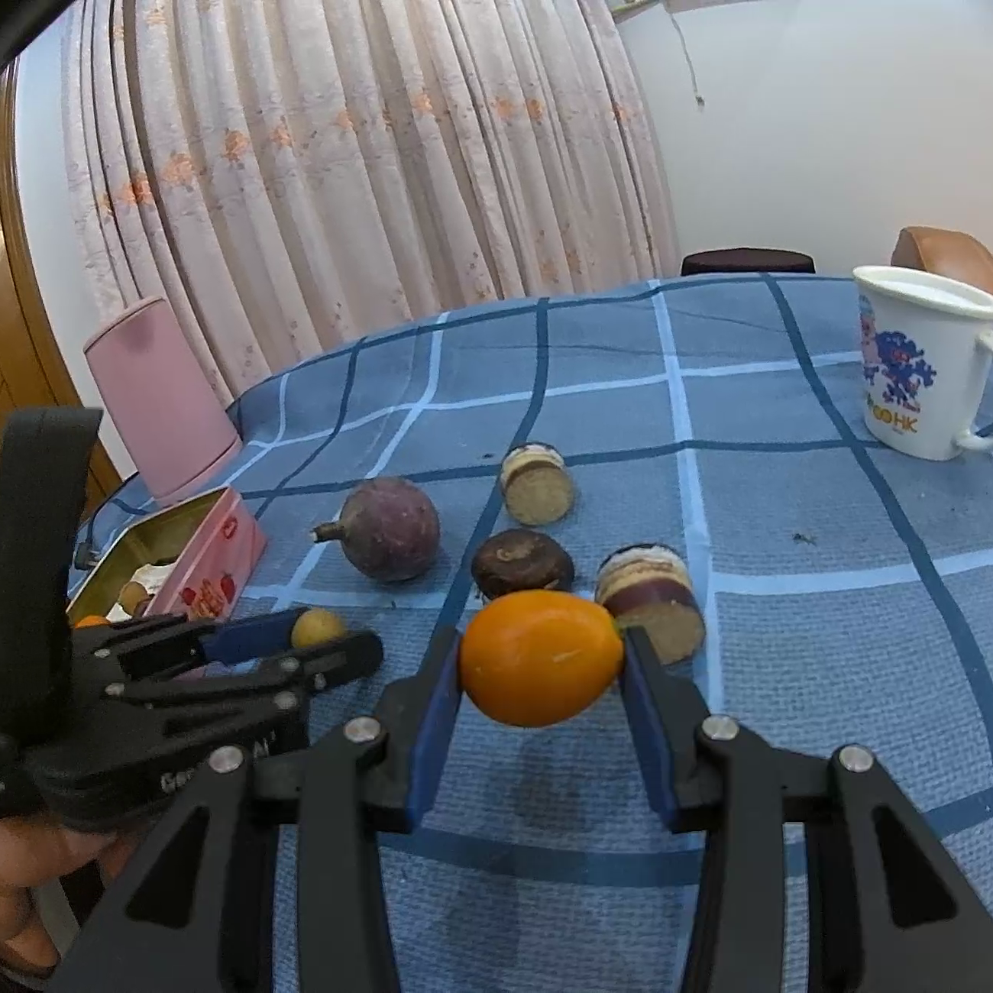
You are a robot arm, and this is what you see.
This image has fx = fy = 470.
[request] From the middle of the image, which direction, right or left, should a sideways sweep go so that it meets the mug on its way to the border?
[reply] right
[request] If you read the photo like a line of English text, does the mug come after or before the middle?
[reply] after
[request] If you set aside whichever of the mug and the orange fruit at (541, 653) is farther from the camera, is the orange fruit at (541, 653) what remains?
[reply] yes
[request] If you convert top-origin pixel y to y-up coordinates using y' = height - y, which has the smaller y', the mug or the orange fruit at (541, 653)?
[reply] the orange fruit
